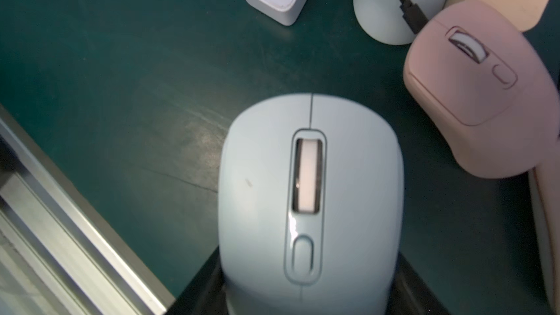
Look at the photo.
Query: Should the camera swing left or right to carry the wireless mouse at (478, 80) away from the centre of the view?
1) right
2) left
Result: 2
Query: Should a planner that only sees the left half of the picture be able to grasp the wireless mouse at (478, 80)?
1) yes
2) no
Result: 2
